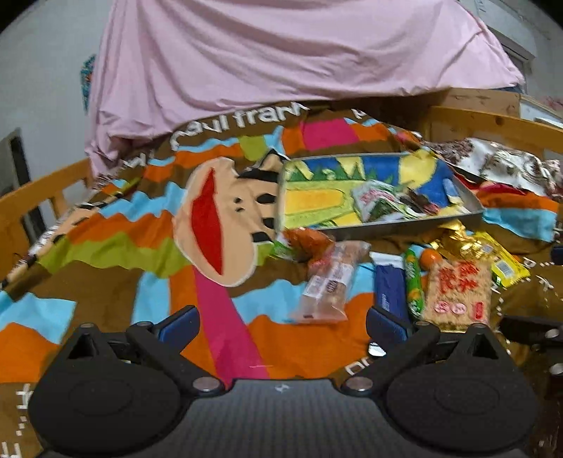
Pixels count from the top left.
[INFO] range to the surface at column 342, row 195: 49.1cm.
[INFO] estimated depth of the surface at column 248, row 305: 27.3cm.
[INFO] closer to viewer the surface at column 231, row 220 vs the surface at column 134, row 105: The surface at column 231, row 220.
